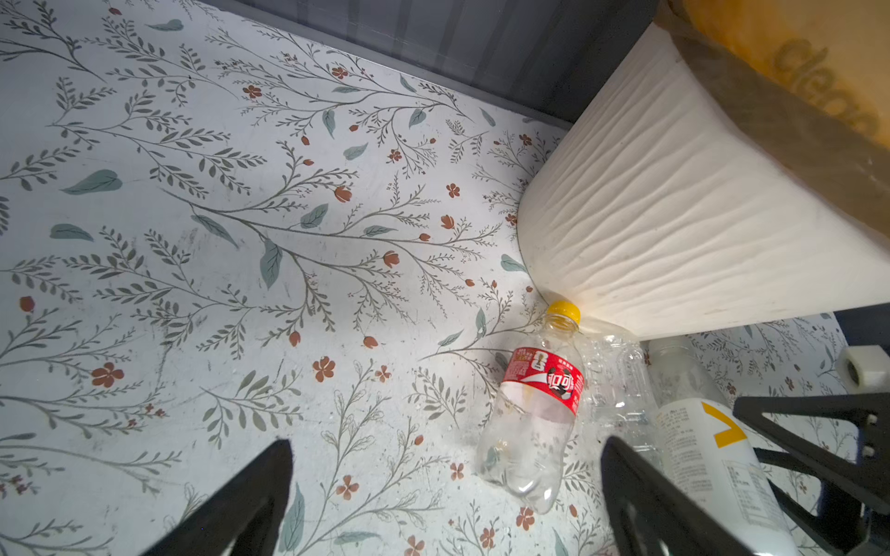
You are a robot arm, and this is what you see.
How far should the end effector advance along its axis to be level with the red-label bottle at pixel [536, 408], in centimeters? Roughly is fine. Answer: 10 cm
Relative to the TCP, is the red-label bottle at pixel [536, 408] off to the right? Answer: Yes
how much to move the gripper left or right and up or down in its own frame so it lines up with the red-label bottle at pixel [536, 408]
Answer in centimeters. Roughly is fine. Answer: Right: 7 cm / down: 10 cm
